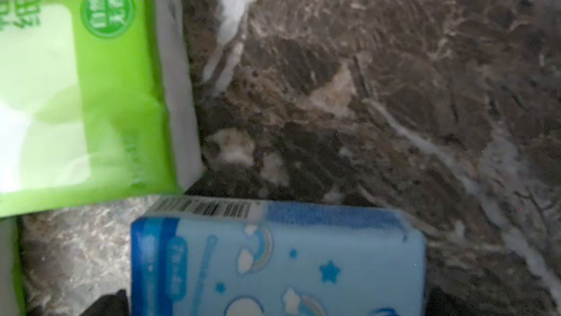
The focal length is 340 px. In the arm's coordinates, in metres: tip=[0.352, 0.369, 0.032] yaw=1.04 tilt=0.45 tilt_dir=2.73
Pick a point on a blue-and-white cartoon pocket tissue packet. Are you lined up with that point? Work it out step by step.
Blue-and-white cartoon pocket tissue packet: at (279, 293)
Where the gripper would land: (275, 306)
Error right in the image ≈ 0.001 m
Error up in the image ≈ 0.011 m
Image right, in the arm's axes = (cos(yaw), sin(yaw)) = (cos(1.04), sin(1.04)) = (0.506, 0.862)
Image up, in the arm's axes = (-sin(yaw), cos(yaw)) = (-0.862, 0.506)
Move = error right × image right + error up × image up = 0.001 × (0.506, 0.862) + 0.011 × (-0.862, 0.506) = (-0.009, 0.006) m
Target = tip + move = (0.352, 0.369) + (-0.009, 0.006) = (0.343, 0.375) m
Distance to move = √((-0.009)² + 0.006²) = 0.011 m
Lined up (within 0.02 m)? 0.011 < 0.02, so yes
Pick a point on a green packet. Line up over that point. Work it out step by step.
Green packet: at (34, 93)
Where the gripper would land: (275, 306)
Error right in the image ≈ -0.056 m
Error up in the image ≈ 0.053 m
Image right, in the arm's axes = (cos(yaw), sin(yaw)) = (cos(1.04), sin(1.04)) = (0.506, 0.862)
Image up, in the arm's axes = (-sin(yaw), cos(yaw)) = (-0.862, 0.506)
Move = error right × image right + error up × image up = -0.056 × (0.506, 0.862) + 0.053 × (-0.862, 0.506) = (-0.074, -0.021) m
Target = tip + move = (0.352, 0.369) + (-0.074, -0.021) = (0.278, 0.348) m
Distance to move = √((-0.074)² + (-0.021)²) = 0.077 m
Lined up before the move (within 0.02 m)? 0.077 ≥ 0.02, so no
